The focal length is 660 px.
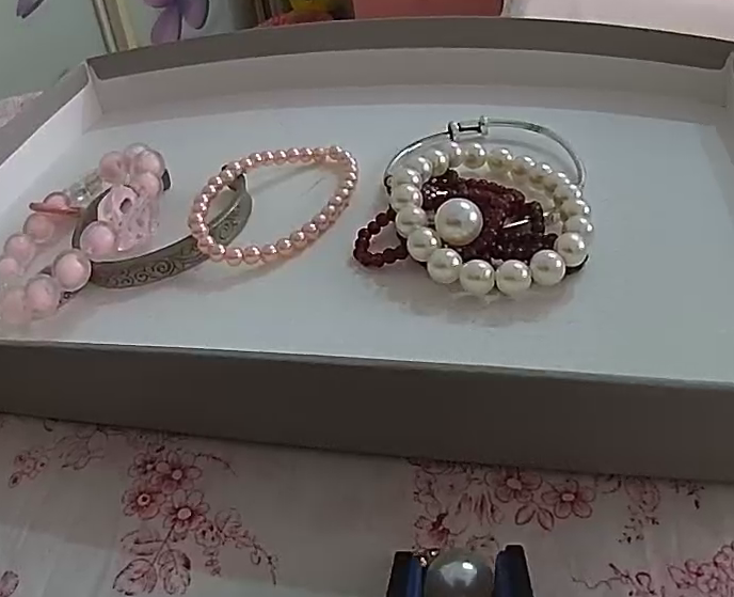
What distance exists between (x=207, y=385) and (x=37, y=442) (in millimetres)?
70

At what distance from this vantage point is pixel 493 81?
28.0 centimetres

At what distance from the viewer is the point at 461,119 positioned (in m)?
0.263

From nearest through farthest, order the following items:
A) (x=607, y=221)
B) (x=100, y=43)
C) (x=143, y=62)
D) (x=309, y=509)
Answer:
(x=309, y=509)
(x=607, y=221)
(x=143, y=62)
(x=100, y=43)

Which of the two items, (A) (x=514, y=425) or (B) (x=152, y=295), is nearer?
(A) (x=514, y=425)

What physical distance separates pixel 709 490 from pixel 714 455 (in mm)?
14

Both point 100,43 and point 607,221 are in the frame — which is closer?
point 607,221

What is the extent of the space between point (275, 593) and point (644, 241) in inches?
5.80

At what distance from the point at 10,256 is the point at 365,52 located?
176 millimetres

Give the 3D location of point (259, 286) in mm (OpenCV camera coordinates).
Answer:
(-33, -4, 200)

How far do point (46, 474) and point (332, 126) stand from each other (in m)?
0.178

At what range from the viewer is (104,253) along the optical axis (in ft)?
0.667

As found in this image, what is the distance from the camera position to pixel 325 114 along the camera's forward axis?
0.925 ft

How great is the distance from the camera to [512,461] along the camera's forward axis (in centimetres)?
13.4

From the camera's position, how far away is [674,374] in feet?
0.495

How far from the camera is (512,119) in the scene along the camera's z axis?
259mm

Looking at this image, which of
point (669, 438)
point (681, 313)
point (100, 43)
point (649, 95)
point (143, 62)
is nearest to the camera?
point (669, 438)

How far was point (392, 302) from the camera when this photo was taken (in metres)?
0.185

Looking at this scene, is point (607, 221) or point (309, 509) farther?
point (607, 221)

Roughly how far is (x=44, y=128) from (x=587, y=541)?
0.309 meters

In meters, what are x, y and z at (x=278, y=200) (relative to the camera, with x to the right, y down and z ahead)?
(-0.032, -0.036, 0.235)

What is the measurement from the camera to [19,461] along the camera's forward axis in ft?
0.538

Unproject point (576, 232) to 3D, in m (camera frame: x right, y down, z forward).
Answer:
(0.058, -0.020, 0.179)
